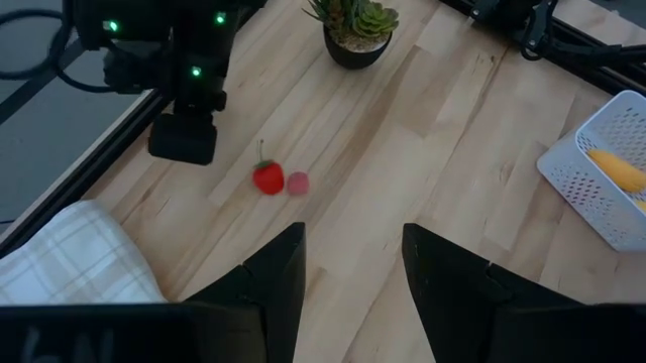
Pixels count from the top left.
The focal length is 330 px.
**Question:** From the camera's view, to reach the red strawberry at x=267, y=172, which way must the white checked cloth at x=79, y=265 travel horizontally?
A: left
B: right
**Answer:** B

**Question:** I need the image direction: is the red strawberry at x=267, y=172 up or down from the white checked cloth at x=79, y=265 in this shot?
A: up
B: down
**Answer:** A

